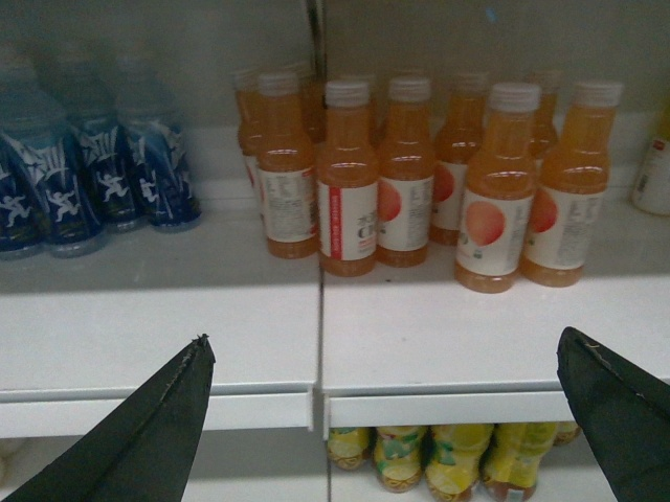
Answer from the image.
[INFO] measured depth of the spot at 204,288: 43.5 centimetres
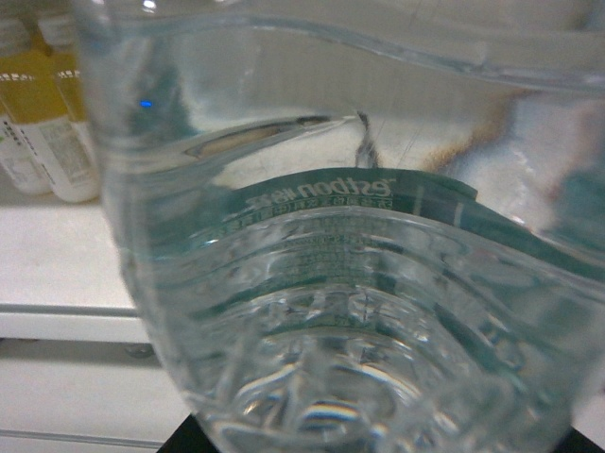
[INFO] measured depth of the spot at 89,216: 43.1 centimetres
